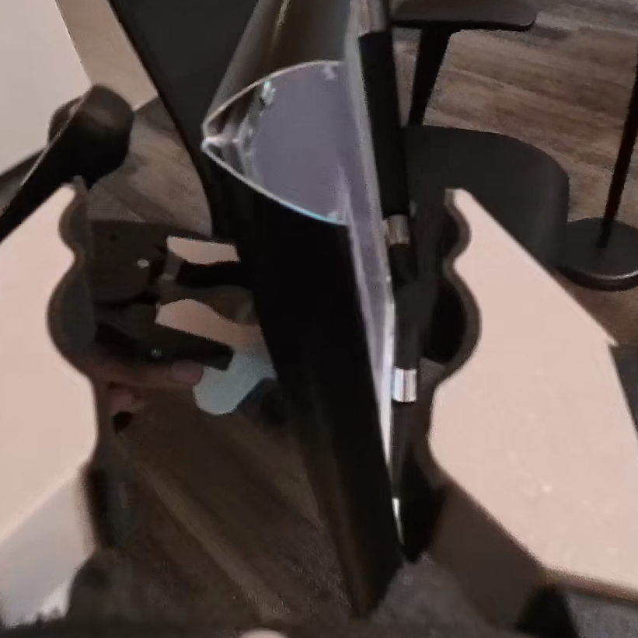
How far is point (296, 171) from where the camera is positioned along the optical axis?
0.381 feet

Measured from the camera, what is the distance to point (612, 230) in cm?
160.4

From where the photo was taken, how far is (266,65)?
115mm

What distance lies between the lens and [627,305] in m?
1.583

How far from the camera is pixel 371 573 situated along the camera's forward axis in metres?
0.205

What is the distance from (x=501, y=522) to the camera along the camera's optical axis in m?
0.070

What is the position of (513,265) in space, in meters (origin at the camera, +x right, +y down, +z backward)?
(0.031, -0.010, -0.106)

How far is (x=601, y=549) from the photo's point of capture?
0.227 feet

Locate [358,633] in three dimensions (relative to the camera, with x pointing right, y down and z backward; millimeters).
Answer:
(3, 26, -57)

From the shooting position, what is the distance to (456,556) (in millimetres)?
77

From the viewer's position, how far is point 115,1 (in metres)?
0.743
